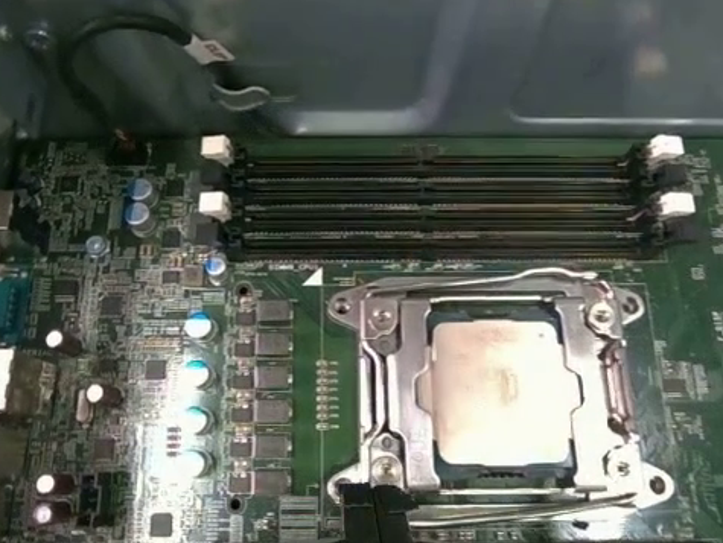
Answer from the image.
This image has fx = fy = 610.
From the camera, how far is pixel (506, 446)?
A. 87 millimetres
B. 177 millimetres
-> B.
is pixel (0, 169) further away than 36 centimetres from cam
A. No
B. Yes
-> A.
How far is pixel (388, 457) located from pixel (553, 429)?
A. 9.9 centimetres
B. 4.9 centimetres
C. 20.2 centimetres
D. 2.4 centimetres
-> B.
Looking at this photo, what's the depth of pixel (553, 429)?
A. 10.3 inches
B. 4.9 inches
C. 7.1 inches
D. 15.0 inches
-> C.
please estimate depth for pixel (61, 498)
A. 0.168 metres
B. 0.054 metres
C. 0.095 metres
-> A.
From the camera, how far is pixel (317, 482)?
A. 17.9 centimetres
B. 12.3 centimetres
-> A.
